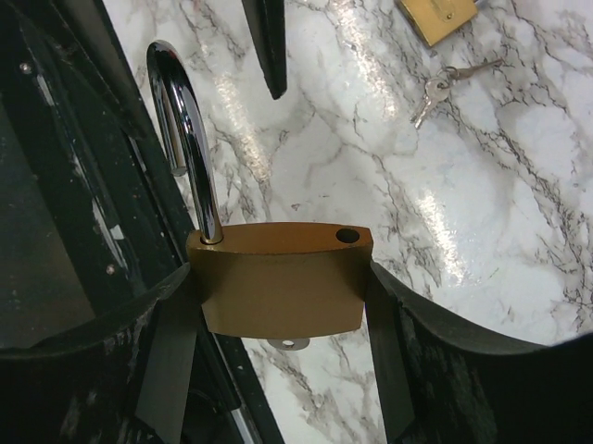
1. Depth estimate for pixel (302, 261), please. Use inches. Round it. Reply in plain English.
The distance between the lens and pixel (302, 261) is 5 in.
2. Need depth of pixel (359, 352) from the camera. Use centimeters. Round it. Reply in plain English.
Measured from the camera, pixel (359, 352) is 36 cm away.
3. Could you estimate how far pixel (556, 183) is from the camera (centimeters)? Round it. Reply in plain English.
Looking through the camera, pixel (556, 183) is about 31 cm away.
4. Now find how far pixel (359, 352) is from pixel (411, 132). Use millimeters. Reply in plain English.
The actual distance between pixel (411, 132) and pixel (359, 352) is close to 217 mm.
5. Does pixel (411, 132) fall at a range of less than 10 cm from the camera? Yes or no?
no
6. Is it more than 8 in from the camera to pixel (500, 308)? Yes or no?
yes
